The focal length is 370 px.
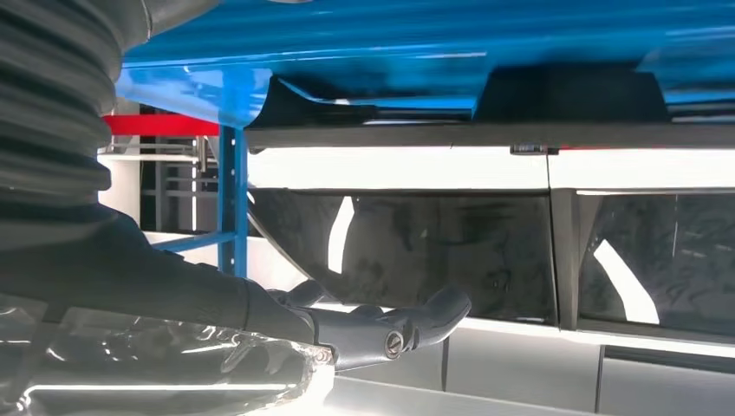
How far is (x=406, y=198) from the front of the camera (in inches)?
23.16

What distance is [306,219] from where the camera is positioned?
636 millimetres

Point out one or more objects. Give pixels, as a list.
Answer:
- shelf board [432,34]
